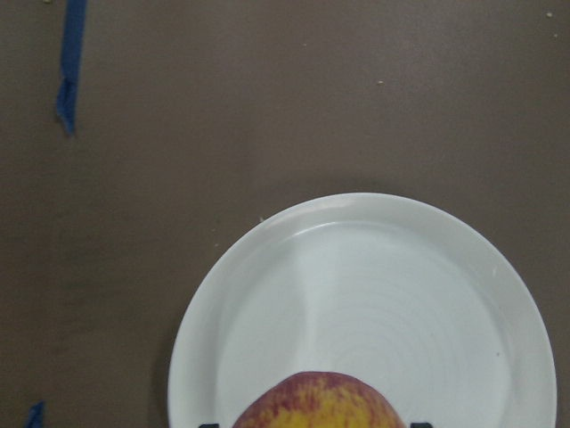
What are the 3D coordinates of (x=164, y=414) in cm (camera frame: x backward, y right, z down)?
(-19.8, -5.8, 9.5)

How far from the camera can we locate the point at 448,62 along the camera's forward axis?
23.9 centimetres

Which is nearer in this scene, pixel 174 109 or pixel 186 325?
pixel 186 325

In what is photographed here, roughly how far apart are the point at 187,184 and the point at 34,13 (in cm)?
11.8

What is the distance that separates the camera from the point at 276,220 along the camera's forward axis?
19.9 centimetres

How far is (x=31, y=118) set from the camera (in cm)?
20.6

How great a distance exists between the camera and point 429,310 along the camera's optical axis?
0.217 meters

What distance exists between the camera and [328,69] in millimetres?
229

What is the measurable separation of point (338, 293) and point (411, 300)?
0.128 feet

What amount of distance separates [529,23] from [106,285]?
0.283m

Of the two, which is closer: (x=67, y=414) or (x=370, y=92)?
(x=67, y=414)

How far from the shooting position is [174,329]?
7.99 inches

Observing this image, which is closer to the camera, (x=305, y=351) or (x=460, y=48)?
(x=305, y=351)

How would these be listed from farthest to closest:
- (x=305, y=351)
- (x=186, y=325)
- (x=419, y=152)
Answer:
(x=419, y=152)
(x=305, y=351)
(x=186, y=325)

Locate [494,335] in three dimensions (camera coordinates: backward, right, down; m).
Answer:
(-0.218, 0.110, 0.063)

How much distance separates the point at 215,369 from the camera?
7.86 inches

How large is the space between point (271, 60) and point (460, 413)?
0.690 feet

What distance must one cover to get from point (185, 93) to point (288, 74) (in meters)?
0.056

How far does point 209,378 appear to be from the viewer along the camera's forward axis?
0.197m

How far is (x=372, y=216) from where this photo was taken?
21.3 cm

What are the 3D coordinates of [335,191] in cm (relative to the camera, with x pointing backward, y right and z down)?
(-22.2, 2.7, -1.3)

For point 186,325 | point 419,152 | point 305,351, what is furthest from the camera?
point 419,152

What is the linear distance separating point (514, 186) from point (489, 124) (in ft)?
0.126
